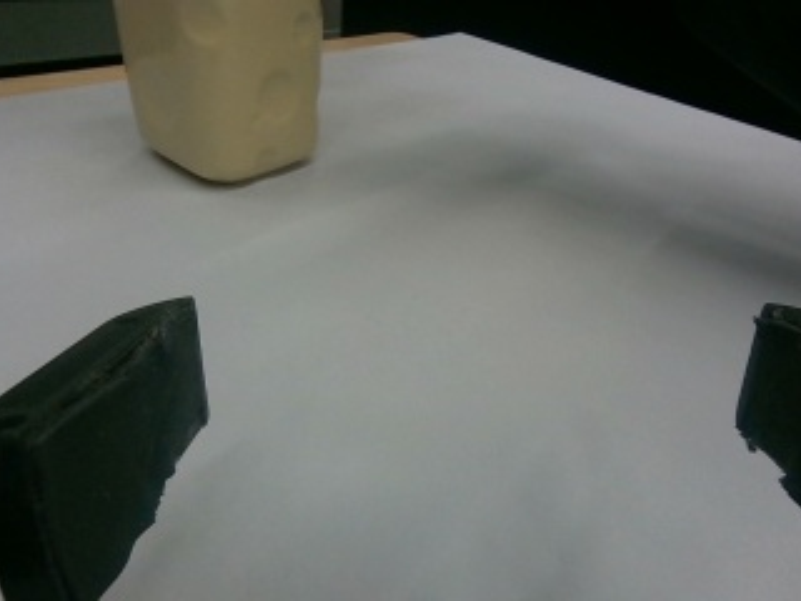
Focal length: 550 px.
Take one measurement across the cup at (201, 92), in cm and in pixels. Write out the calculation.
Physical size: about 9.8 cm
Edge pixels: (131, 92), (316, 92)
Apparent size = 316 - 131 = 185 px
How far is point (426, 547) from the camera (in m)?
0.153
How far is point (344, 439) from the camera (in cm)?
17.8
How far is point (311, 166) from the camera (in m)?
0.332
